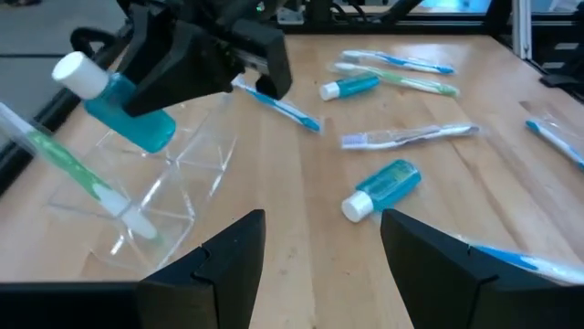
Query: Find the gripper displacement, left-right and up-down in the camera view, that aligns it with the green toothbrush at (429, 86). Tell me briefly.
Result: 19.2 cm right and 1.9 cm up should do it.
Query: what correction lines the end effector up with the white cap at (78, 72)? horizontal and vertical
Tell me briefly.
Result: Translate 14.8 cm left and 4.8 cm up.
Query: Please say distance from gripper finger tip until the small blue bottle at (104, 90). Tell me briefly.
Result: The small blue bottle at (104, 90) is 18.2 cm away.
Query: How far is the white cap at (78, 72) in front of your fingers, counting only the gripper's forward direction? Tell me briefly.
Result: Approximately 9.9 cm.
Query: What forward distance along the gripper's pointing direction separates the fingertips from the green toothbrush at (429, 86)? Tell me briefly.
Result: Around 36.2 cm forward.
